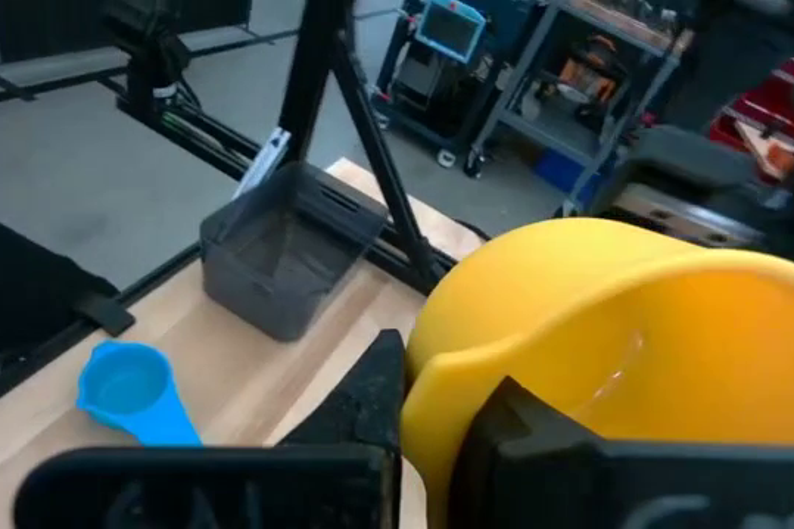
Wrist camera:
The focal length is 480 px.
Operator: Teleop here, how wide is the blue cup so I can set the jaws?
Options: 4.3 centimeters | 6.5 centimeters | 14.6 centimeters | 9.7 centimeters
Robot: 6.5 centimeters
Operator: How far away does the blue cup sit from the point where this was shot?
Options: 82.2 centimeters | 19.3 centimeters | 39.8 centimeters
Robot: 39.8 centimeters
